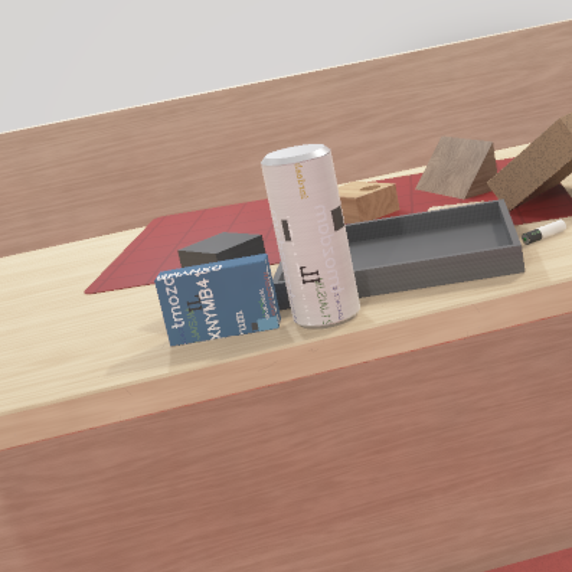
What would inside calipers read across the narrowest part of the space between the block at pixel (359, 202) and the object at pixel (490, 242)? 0.083 m.
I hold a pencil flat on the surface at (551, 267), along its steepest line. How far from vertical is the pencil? 90 degrees.
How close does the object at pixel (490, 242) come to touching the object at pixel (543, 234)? 0.006 m.
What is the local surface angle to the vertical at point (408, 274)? 0 degrees.
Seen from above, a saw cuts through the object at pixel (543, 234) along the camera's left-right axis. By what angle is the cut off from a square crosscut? 65 degrees.
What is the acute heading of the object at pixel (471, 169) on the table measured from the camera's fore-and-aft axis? 20 degrees.
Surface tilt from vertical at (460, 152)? 42 degrees.
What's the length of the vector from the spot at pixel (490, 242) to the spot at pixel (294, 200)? 0.221 m.
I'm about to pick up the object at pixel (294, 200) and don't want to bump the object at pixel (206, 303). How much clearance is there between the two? 0.012 m.
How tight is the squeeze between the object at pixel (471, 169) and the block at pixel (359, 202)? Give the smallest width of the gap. 0.059 m.
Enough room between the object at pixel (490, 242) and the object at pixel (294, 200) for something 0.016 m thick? No.
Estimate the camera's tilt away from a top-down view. 74 degrees.
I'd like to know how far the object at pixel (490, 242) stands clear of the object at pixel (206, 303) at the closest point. 0.020 m.
